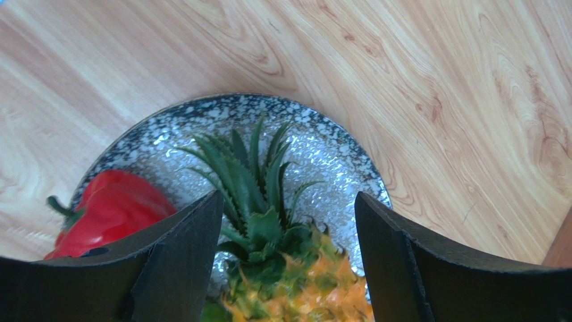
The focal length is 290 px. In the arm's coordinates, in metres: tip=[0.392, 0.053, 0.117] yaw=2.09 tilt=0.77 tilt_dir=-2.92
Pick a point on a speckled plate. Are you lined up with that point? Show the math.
Speckled plate: pixel (330, 157)
Going straight down, the gripper lands at: (268, 180)
Error right in the picture ≈ 0.063 m
Error up in the picture ≈ 0.010 m
Picture right, in the arm's axes = (cos(yaw), sin(yaw)) = (cos(2.09), sin(2.09)) = (-0.496, 0.868)
Picture up, in the arm's axes = (-sin(yaw), cos(yaw)) = (-0.868, -0.496)
Move = error right × picture right + error up × picture up = 0.063 × (-0.496, 0.868) + 0.010 × (-0.868, -0.496) = (-0.040, 0.050) m
Goal = tip + move = (0.392, 0.053) + (-0.040, 0.050) = (0.352, 0.103) m
Length of the move = √((-0.040)² + 0.050²) = 0.064 m
Lined up (within 0.02 m)? 0.064 ≥ 0.02, so no
